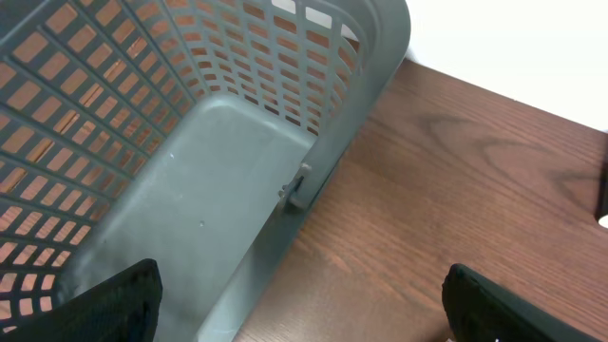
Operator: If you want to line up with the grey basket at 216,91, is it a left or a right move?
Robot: left
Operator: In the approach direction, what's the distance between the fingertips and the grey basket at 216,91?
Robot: 389 mm
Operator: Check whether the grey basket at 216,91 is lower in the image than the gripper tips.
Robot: no
